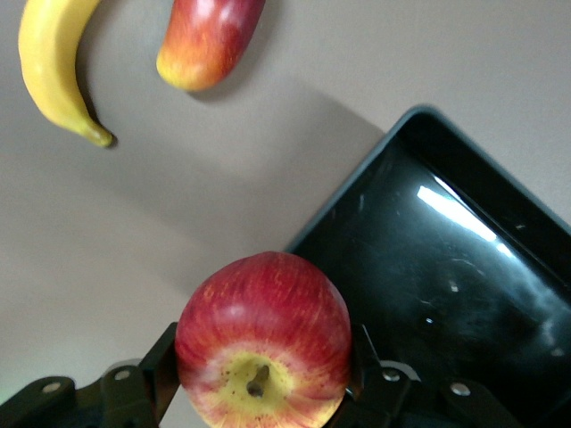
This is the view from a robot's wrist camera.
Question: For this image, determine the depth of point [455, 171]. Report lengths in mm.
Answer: 313 mm

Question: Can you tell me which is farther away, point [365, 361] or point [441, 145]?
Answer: point [441, 145]

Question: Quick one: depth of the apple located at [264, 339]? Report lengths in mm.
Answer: 120 mm

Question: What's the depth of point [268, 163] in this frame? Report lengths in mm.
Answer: 336 mm

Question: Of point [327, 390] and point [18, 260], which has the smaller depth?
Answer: point [327, 390]

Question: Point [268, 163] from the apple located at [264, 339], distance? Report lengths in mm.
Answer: 236 mm

